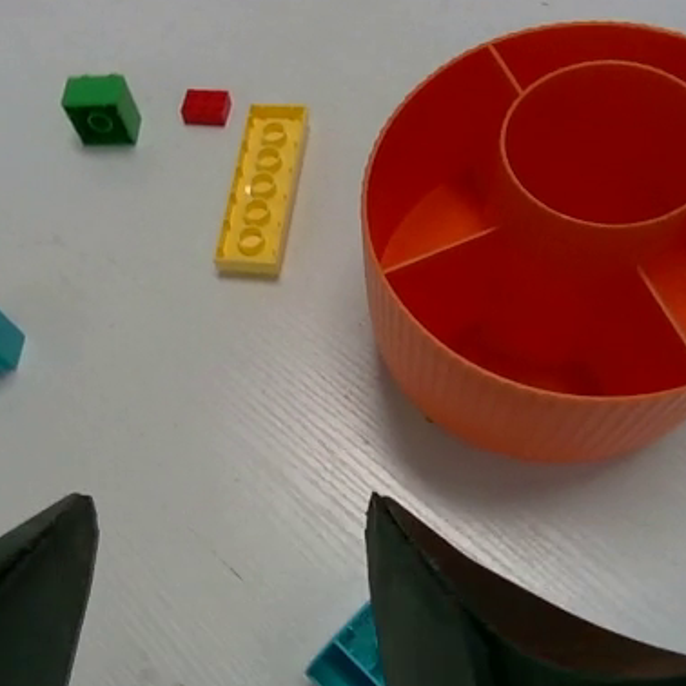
[request] To line the green brick at (100, 106) up vertically with the tiny red brick at (205, 106) in the picture, must the green brick at (100, 106) slide to the right?
[reply] Yes
[request] To stack the green brick at (100, 106) on top of the tiny red brick at (205, 106), which way across the picture must the green brick at (100, 106) be moved, left or right?
[reply] Right
